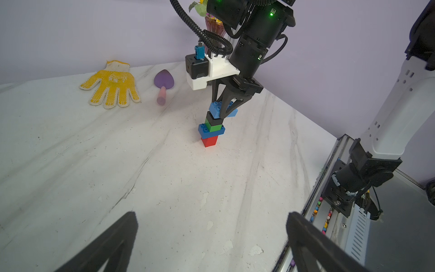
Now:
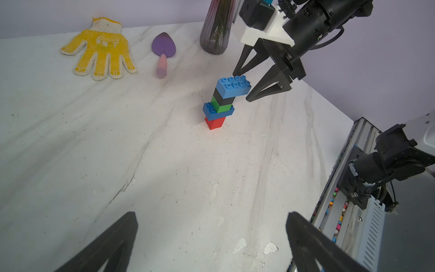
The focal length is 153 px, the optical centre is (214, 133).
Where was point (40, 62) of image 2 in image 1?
[63, 96]
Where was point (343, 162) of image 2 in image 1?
[327, 174]
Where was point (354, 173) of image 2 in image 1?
[336, 183]
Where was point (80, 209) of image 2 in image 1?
[87, 213]
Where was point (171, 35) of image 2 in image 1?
[170, 71]
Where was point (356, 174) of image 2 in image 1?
[338, 184]
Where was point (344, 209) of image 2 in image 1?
[329, 217]
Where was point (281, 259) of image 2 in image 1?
[266, 260]
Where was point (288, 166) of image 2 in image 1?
[273, 177]
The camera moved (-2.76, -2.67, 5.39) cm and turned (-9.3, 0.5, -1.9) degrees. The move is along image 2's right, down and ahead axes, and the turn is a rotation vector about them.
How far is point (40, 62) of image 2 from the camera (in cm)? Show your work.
In image 1: (63, 96)
Lens distortion: small
Without the rotation = (63, 96) rotated by (9.3, -0.5, 1.9) degrees = (53, 62)
Disparity in x = 53 − 40 = 13 px
Pixels from centre = 53 − 214 = -161 px
Depth = (focal length × move right − pixels from centre × move ahead) ÷ disparity = (153 × (-2.76) − (-161) × 5.39) ÷ 13 = (-422.28 − (-867.79)) ÷ 13 = 445.51 ÷ 13 = 34.3 cm
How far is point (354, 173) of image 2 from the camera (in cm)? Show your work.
In image 1: (336, 183)
Lens distortion: small
Without the rotation = (336, 183) rotated by (9.3, -0.5, 1.9) degrees = (328, 160)
Disparity in x = 328 − 354 = -26 px
Pixels from centre = 328 − 214 = 114 px
Depth = (focal length × move right − pixels from centre × move ahead) ÷ disparity = (153 × (-2.76) − 114 × 5.39) ÷ (-26) = (-422.28 − 614.46) ÷ (-26) = -1036.74 ÷ (-26) = 39.9 cm
